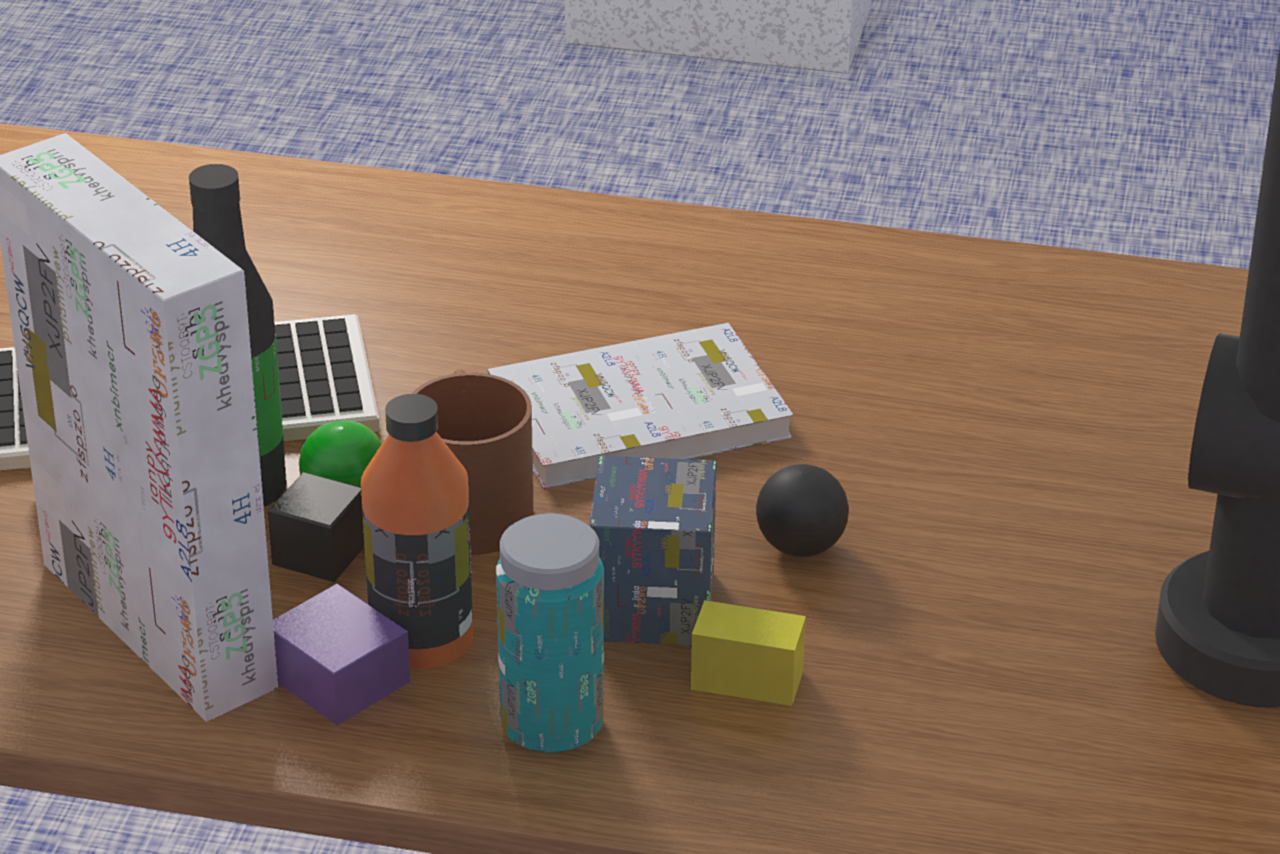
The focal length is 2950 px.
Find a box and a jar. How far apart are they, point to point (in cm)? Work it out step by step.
Box: pixel (340, 654), depth ≈ 171.1 cm
Jar: pixel (550, 633), depth ≈ 164.3 cm
Difference in the image plane ≈ 12.5 cm
Depth difference = 171.1 - 164.3 = 6.8 cm
Distance = √(difference in the image plane² + depth difference²) = √(12.5² + 6.8²) = 14.2 cm
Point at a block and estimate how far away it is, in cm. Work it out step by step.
Position in the image: (747, 652)
Edge pixels: (692, 644), (803, 661)
Size in pixels = √((803 - 692)² + (661 - 644)²) = 112 px
Physical size ≈ 6.6 cm
Depth = focal length · physical size / size in pixels = 2950 · 6.6 / 112 = 173.8 cm
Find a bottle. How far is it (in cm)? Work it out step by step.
Position in the image: (419, 534)
Edge pixels: (364, 534), (469, 528)
Size in pixels = √((469 - 364)² + (534 - 528)²) = 105 px
Physical size ≈ 6.1 cm
Depth = focal length · physical size / size in pixels = 2950 · 6.1 / 105 = 171.4 cm
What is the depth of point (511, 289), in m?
2.113
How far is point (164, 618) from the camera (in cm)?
171.5
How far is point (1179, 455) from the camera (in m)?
1.950
